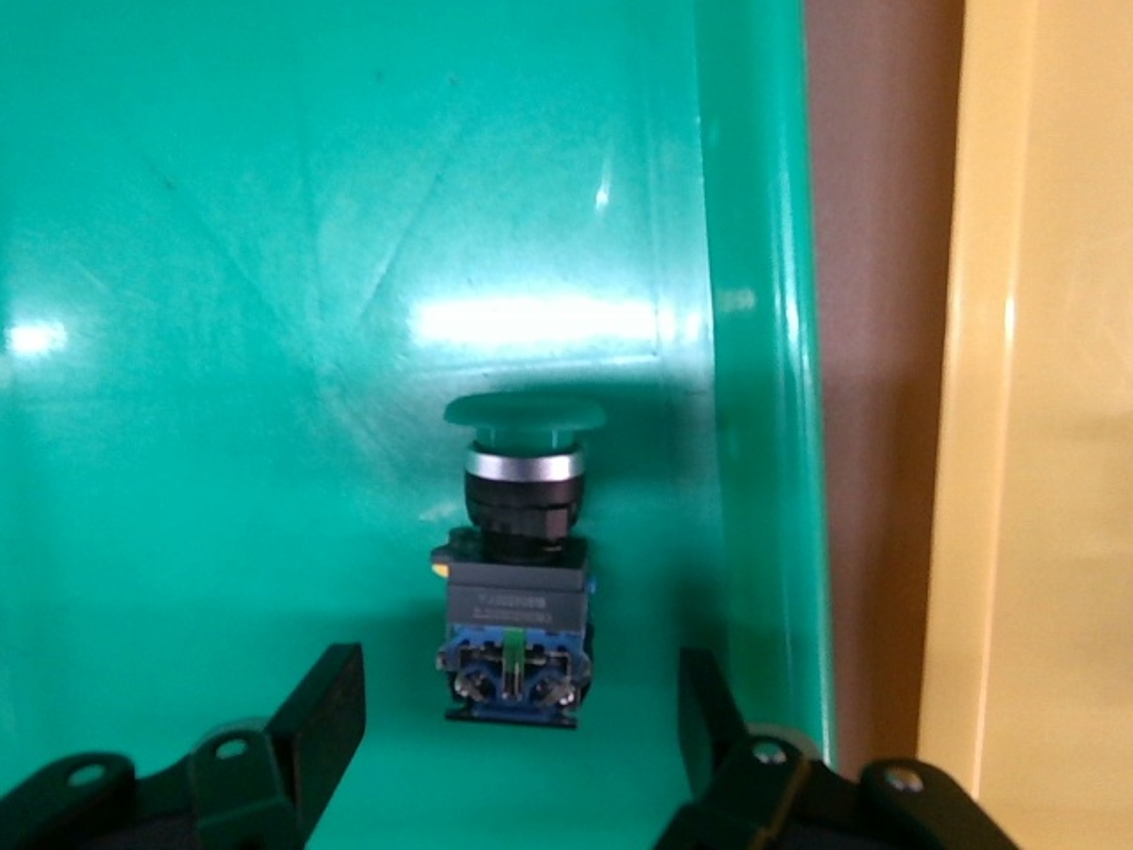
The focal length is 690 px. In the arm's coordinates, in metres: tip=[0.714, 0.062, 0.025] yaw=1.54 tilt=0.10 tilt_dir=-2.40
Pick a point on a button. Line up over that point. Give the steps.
Button: pixel (517, 569)
Where the gripper would land: (525, 677)
Gap right in the picture ≈ -0.002 m
Gap up in the picture ≈ 0.027 m
Picture right, in the arm's axes = (cos(yaw), sin(yaw)) = (cos(1.54), sin(1.54)) = (0.031, 1.000)
Picture up, in the arm's axes = (-sin(yaw), cos(yaw)) = (-1.000, 0.031)
Move = gap right × picture right + gap up × picture up = -0.002 × (0.031, 1.000) + 0.027 × (-1.000, 0.031) = (-0.027, -0.001) m
New position = tip + move = (0.714, 0.062) + (-0.027, -0.001) = (0.687, 0.061) m
Length of the move = √((-0.027)² + (-0.001)²) = 0.027 m
Already lined up (within 0.02 m)? 0.027 ≥ 0.02, so no
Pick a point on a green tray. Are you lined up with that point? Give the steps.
Green tray: pixel (266, 266)
Where the gripper would land: (525, 677)
Gap right in the picture ≈ -0.074 m
Gap up in the picture ≈ 0.105 m
Picture right, in the arm's axes = (cos(yaw), sin(yaw)) = (cos(1.54), sin(1.54)) = (0.031, 1.000)
Picture up, in the arm's axes = (-sin(yaw), cos(yaw)) = (-1.000, 0.031)
Move = gap right × picture right + gap up × picture up = -0.074 × (0.031, 1.000) + 0.105 × (-1.000, 0.031) = (-0.107, -0.071) m
New position = tip + move = (0.714, 0.062) + (-0.107, -0.071) = (0.607, -0.009) m
Length of the move = √((-0.107)² + (-0.071)²) = 0.128 m
Lined up (within 0.02 m)? 0.128 ≥ 0.02, so no
